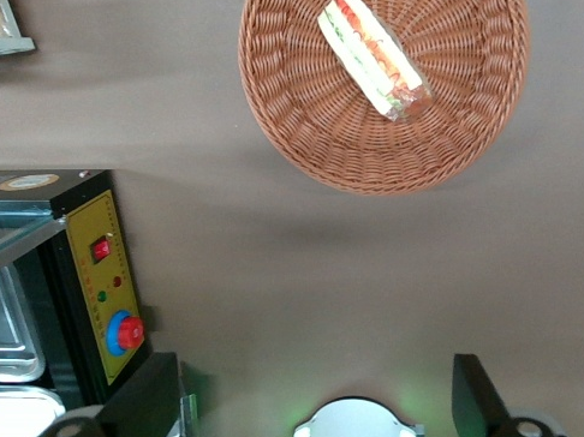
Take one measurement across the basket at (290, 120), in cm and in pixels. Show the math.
Actual size: about 29.2 cm
Edges: (238, 55), (526, 55)
Apparent size = 526 - 238 = 288 px
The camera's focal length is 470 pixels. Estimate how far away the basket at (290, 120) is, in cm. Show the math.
Distance from the camera = focal length * actual size / apparent size = 470 * 29.2 / 288 = 47.7 cm
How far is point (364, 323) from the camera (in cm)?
65.5
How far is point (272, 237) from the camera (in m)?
0.614
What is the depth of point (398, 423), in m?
0.700
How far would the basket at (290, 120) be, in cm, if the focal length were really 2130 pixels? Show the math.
Distance from the camera = focal length * actual size / apparent size = 2130 * 29.2 / 288 = 216.0 cm
